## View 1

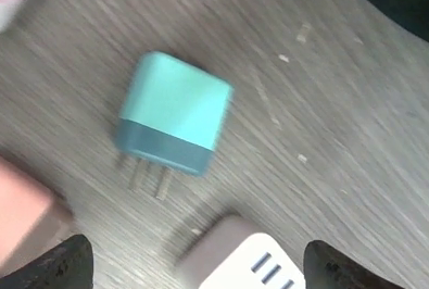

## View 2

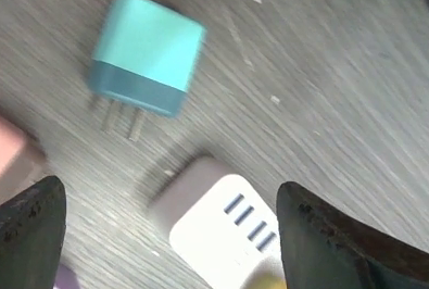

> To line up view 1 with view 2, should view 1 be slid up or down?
up
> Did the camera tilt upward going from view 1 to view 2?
no
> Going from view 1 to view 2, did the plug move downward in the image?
no
